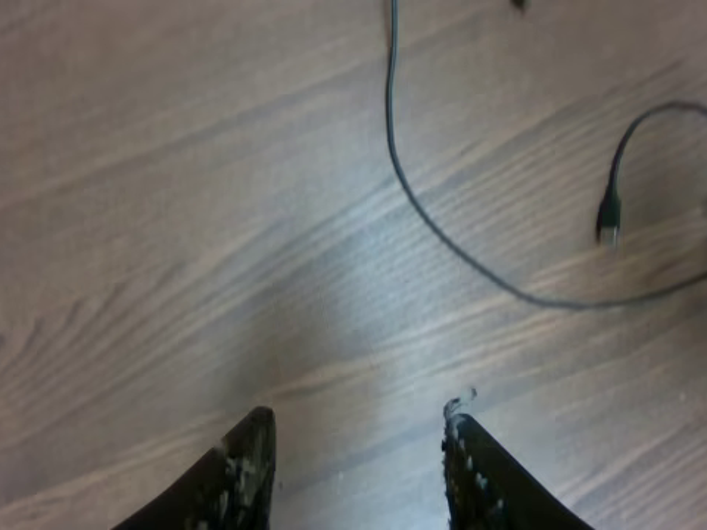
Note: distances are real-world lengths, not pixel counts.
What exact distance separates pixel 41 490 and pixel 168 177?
0.840 feet

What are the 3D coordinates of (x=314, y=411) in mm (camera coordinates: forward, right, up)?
(375, -30, -114)

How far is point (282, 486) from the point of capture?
37.1 cm

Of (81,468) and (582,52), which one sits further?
(582,52)

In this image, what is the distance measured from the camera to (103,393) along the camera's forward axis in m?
0.370

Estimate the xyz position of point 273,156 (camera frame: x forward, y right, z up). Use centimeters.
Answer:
(38.5, -6.4, 8.6)

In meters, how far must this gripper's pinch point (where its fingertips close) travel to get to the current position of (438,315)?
0.295

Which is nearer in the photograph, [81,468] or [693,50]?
[81,468]

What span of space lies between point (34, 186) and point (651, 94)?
51.1cm

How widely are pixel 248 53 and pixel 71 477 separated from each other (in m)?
0.357

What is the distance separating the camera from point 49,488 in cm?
36.5

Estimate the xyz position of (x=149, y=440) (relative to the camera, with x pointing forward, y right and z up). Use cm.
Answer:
(36.9, -15.6, -13.5)

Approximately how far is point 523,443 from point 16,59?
1.657ft

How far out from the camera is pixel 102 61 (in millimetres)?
384

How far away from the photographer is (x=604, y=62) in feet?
1.309

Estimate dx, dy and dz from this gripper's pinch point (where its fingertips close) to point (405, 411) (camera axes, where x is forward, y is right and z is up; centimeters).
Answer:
(28.2, 4.0, -8.2)

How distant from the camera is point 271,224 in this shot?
15.03 inches

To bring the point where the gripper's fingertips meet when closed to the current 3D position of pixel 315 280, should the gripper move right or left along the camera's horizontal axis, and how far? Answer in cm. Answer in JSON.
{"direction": "left", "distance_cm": 3.1}

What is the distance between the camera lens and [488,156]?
39.1cm

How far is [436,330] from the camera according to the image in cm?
38.2

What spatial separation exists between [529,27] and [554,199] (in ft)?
0.487

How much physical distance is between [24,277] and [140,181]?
0.375 feet

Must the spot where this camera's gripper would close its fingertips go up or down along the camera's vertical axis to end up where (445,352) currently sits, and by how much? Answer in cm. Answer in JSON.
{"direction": "down", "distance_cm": 3.6}

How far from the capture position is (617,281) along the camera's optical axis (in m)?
0.389
